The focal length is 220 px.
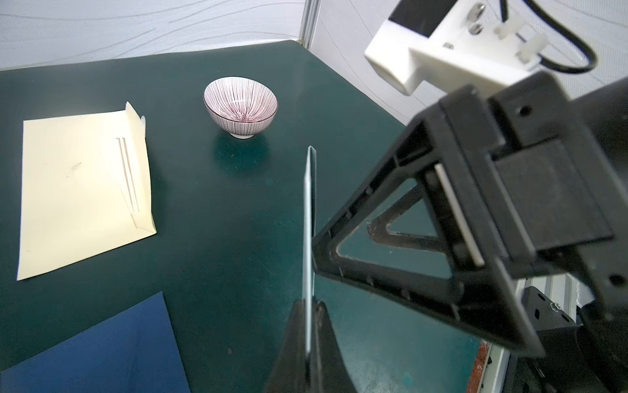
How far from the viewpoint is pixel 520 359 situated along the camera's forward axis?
0.267 meters

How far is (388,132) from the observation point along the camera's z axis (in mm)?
500

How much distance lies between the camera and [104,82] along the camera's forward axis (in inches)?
14.61

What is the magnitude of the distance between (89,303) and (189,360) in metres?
0.107

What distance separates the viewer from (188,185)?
11.84 inches

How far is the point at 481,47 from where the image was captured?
0.095 metres

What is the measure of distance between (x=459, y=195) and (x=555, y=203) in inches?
0.99

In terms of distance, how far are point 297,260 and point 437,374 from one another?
0.194 m

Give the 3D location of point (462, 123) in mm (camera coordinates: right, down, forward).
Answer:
(45, -18, 65)

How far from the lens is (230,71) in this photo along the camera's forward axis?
48.6 centimetres

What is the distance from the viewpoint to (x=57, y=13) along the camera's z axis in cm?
34.3

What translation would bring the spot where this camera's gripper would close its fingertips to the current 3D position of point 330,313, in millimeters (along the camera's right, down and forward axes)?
(23, 83, 157)

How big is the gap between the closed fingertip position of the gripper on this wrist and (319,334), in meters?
0.022

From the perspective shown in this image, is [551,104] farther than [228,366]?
No

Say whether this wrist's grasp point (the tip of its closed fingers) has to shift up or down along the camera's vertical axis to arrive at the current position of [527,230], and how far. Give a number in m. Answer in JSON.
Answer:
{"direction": "up", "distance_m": 0.040}

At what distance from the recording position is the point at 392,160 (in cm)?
8.3

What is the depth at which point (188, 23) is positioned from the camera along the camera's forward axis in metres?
0.469

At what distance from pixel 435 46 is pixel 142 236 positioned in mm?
307

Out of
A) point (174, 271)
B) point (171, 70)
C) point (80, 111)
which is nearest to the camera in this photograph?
point (174, 271)

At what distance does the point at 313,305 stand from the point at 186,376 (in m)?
0.184

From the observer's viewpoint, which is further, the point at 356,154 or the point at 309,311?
the point at 356,154

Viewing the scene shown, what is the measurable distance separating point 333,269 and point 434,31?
0.110 m

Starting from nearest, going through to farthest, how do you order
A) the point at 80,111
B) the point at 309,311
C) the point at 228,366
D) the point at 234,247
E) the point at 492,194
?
1. the point at 492,194
2. the point at 309,311
3. the point at 228,366
4. the point at 234,247
5. the point at 80,111

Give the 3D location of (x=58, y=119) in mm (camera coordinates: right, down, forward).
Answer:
(-352, -90, 306)

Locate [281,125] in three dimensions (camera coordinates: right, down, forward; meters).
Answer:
(-0.056, -0.113, 0.421)

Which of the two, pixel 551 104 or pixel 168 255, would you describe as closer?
pixel 551 104

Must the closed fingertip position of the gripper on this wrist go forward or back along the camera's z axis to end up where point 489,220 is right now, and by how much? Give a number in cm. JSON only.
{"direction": "back", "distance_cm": 3.5}
